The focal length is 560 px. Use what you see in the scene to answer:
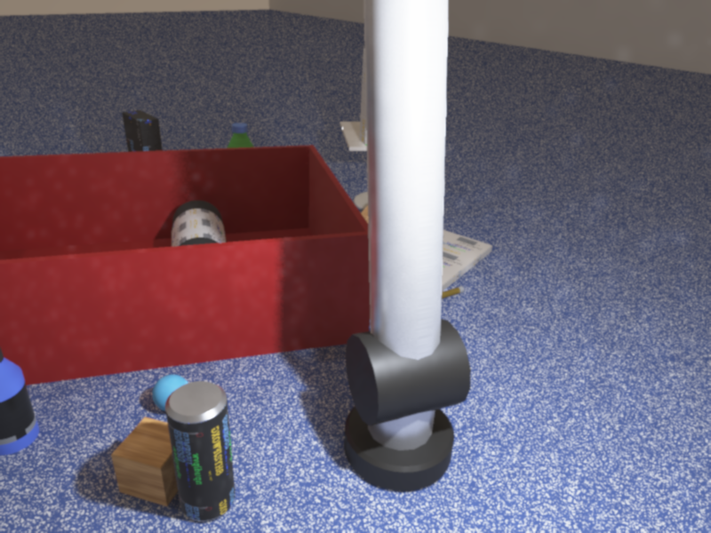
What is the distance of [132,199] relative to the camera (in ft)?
3.330

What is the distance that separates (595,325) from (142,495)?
673mm

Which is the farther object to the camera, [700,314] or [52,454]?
[700,314]

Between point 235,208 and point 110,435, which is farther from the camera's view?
point 235,208

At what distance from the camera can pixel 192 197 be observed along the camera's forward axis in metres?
1.043

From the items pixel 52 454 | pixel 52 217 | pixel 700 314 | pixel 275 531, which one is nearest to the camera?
pixel 275 531

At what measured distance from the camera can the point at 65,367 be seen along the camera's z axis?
0.702m

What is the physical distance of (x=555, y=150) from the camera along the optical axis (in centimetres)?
170.4

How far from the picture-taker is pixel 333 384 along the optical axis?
0.725 m

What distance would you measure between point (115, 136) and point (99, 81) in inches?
33.38

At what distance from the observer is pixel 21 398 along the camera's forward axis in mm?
594

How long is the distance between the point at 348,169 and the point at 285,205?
41.5cm

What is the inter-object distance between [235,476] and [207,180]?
1.972 feet

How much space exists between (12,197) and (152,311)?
1.500ft

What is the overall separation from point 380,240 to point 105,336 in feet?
1.297

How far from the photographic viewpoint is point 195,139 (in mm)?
1654

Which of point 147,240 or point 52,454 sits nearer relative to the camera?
point 52,454

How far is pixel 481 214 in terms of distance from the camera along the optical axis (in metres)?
1.241

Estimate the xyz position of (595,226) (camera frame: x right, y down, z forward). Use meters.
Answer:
(0.514, -0.087, 1.211)

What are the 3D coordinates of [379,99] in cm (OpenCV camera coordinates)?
(2.0, -14.0, 47.3)

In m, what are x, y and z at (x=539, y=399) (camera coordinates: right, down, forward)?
(0.234, 0.169, 0.716)

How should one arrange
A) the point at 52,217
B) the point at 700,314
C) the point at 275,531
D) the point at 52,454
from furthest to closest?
the point at 52,217 > the point at 700,314 > the point at 52,454 > the point at 275,531

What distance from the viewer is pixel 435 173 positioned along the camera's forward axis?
49.0cm
